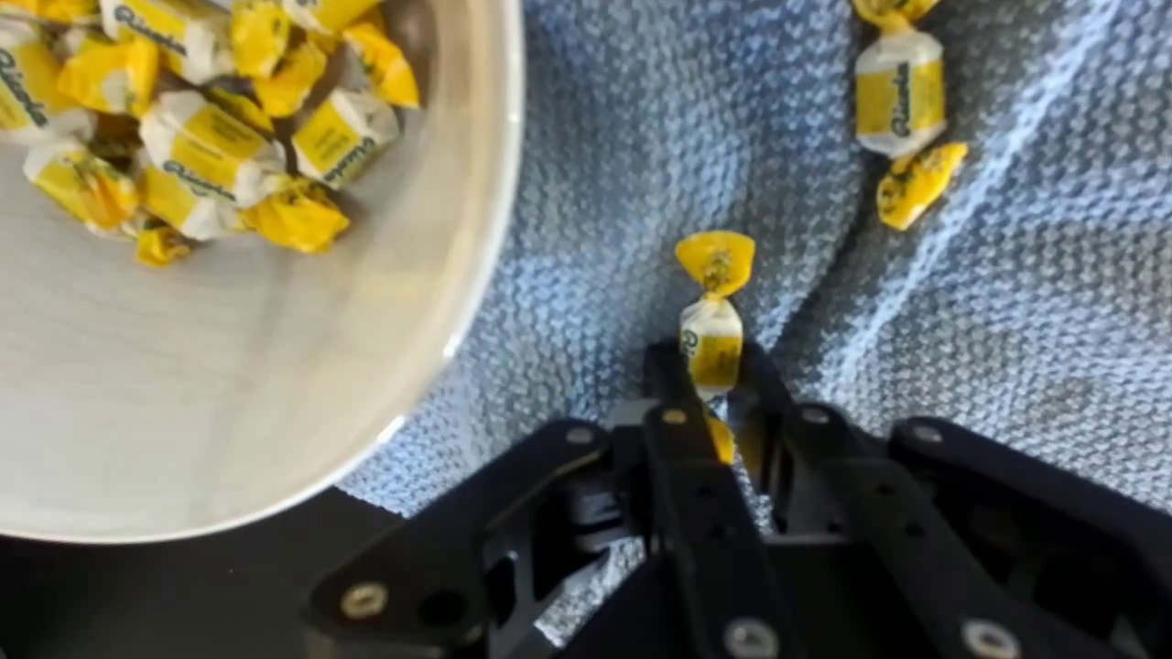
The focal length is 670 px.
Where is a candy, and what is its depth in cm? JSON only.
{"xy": [352, 126], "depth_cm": 13.4}
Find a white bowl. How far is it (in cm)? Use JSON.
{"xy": [213, 376], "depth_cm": 14.0}
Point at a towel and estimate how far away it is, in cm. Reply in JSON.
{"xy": [982, 321], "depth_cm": 17.1}
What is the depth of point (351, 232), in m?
0.15
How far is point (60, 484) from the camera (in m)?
0.12
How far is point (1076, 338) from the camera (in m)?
0.17
